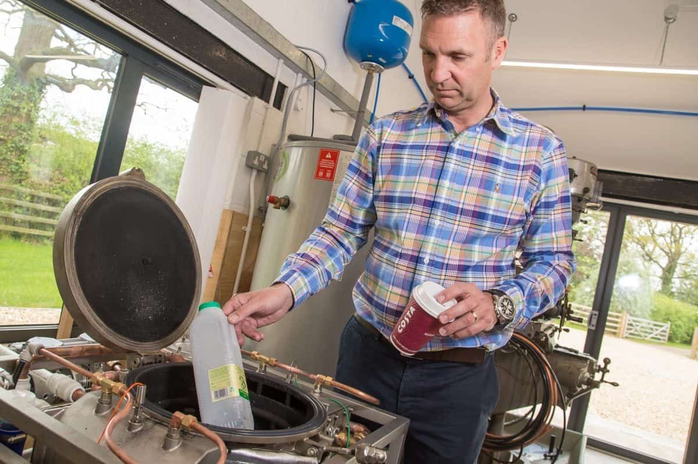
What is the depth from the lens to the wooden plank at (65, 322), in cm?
178.9
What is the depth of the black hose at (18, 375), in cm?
78.1
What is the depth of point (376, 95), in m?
3.291
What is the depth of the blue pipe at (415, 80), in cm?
386.0
